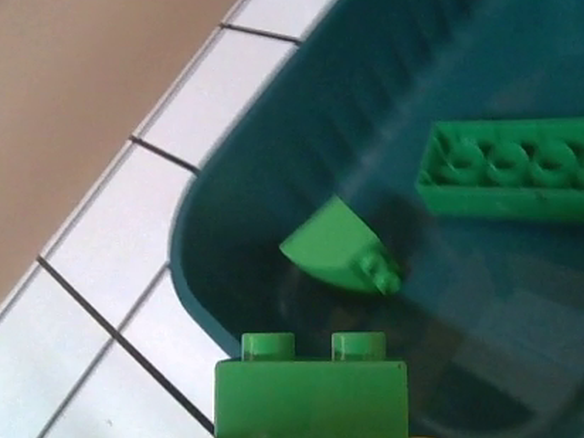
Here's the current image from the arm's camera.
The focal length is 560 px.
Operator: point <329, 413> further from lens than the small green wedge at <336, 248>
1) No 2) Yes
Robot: 1) No
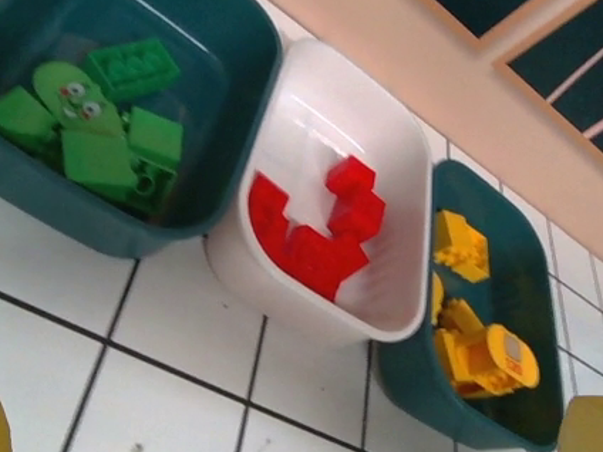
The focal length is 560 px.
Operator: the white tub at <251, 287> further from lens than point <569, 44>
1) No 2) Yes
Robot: 1) No
